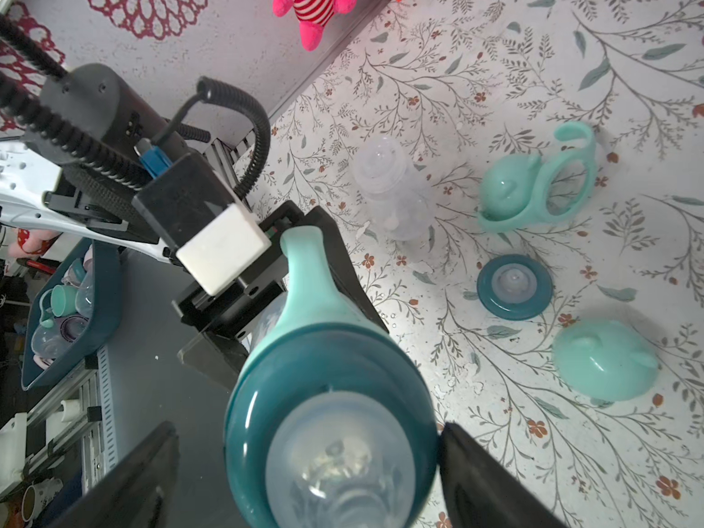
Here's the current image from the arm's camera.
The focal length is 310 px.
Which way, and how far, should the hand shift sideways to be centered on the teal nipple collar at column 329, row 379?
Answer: right: 0.2 inches
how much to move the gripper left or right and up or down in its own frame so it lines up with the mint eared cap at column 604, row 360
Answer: right: 9.5 inches, then down: 3.5 inches
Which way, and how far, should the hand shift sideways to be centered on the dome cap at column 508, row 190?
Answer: right: 8.2 inches
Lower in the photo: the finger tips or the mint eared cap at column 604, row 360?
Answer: the finger tips
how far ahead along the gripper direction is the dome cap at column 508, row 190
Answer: 10.3 inches
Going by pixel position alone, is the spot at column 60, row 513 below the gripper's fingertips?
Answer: yes
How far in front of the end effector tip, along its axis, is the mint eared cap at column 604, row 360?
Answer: 5.2 inches
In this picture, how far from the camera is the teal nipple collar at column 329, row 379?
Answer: 3.1 inches
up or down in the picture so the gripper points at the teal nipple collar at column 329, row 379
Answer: up
